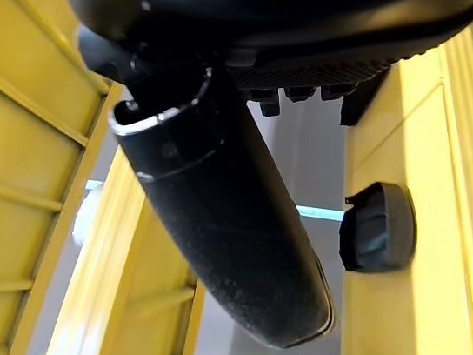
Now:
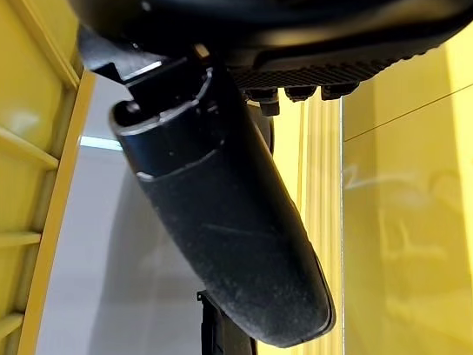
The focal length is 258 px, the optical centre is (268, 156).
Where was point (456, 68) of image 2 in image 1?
out of view
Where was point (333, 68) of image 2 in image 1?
on the gripper
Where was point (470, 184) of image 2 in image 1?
out of view
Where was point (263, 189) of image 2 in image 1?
on the gripper
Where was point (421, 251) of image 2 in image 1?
out of view
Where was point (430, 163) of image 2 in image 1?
out of view
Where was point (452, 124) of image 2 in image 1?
out of view
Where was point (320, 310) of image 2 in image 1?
on the gripper
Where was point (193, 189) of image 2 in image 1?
on the gripper
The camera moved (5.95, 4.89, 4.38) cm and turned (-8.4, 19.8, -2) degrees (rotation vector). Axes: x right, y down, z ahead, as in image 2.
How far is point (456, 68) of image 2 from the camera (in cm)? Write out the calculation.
In image 1: out of view, so can't triangulate
Estimated depth: about 51.4 cm
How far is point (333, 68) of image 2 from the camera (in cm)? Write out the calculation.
In image 1: it moves with the camera, so can't triangulate
Estimated depth: about 6.9 cm
